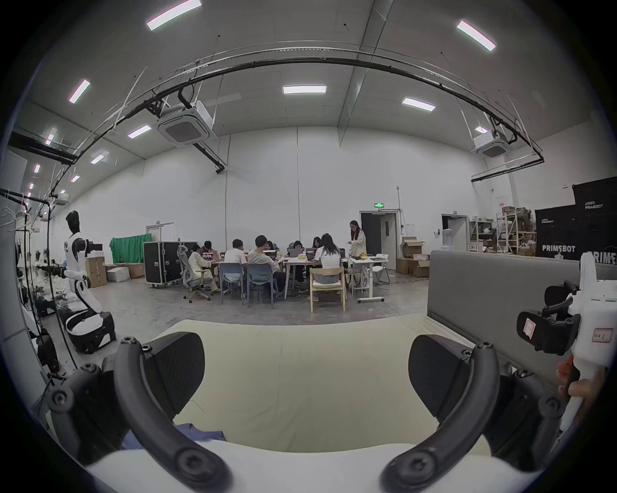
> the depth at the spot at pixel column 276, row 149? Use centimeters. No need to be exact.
Roughly 590 cm
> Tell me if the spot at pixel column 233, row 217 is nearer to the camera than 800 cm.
Yep
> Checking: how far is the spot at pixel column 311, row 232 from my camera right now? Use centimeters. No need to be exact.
Roughly 600 cm
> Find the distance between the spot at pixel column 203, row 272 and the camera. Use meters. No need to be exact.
Roughly 3.32 m
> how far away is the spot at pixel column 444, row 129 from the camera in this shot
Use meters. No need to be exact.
Roughly 5.02 m
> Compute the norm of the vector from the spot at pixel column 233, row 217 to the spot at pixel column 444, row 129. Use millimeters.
Roughly 8973 mm
